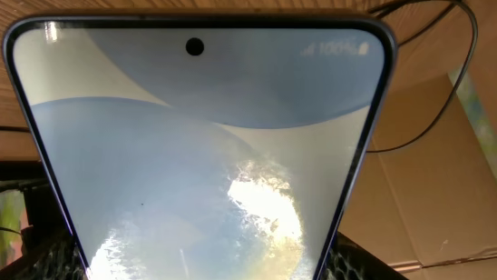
Q: Homework: in the wrist camera image, how far above or below the gripper axis is the phone seen at [201, 114] in centimetres?
A: up 4.7 cm
Q: Checking: how far is the phone seen at [201, 114] from my camera right now in centimetres?
A: approx. 6.8 cm
